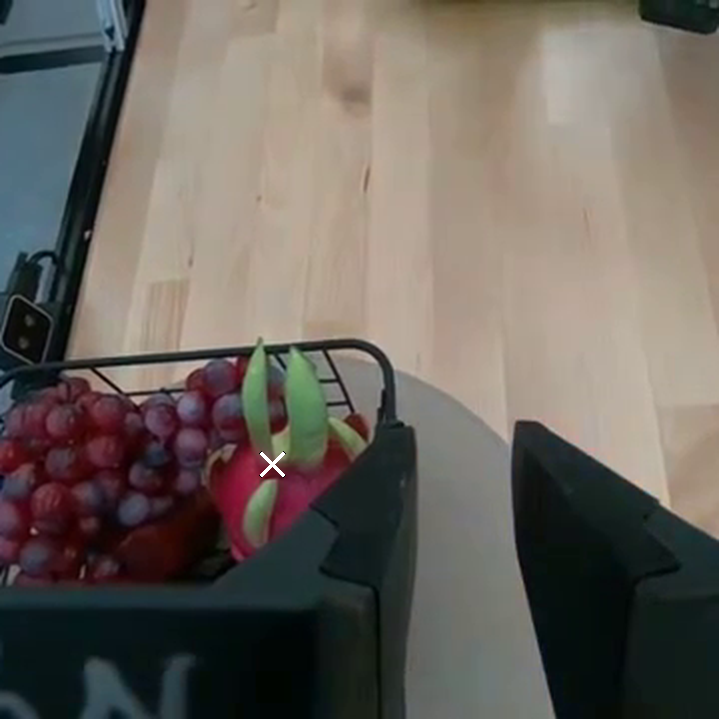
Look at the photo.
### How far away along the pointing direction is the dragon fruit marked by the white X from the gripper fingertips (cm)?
Around 16.6 centimetres.

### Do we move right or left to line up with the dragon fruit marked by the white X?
Left.

